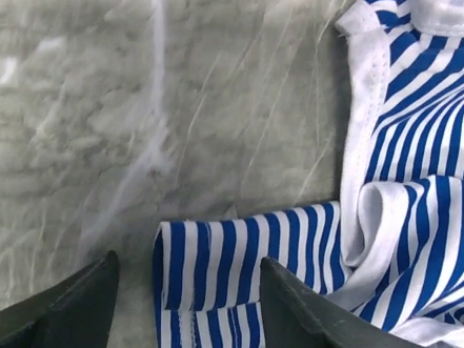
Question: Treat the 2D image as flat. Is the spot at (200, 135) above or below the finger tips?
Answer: above

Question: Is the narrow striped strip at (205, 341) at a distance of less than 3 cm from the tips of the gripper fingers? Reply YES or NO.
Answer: NO

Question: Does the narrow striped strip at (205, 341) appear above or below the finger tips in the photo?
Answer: below

